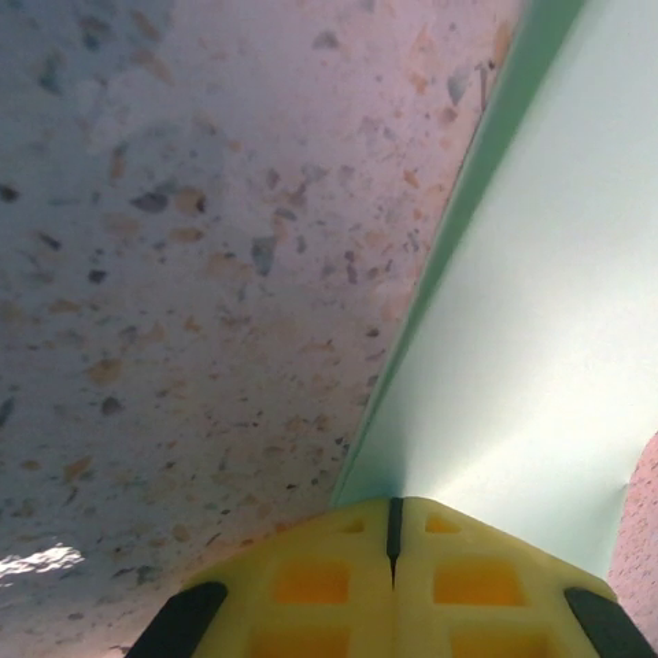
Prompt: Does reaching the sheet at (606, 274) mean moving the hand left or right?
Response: Right

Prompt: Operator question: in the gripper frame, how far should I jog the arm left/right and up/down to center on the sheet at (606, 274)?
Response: 1.4 inches right, 1.6 inches up

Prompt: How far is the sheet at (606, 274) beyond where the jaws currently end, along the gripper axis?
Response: 0.7 inches

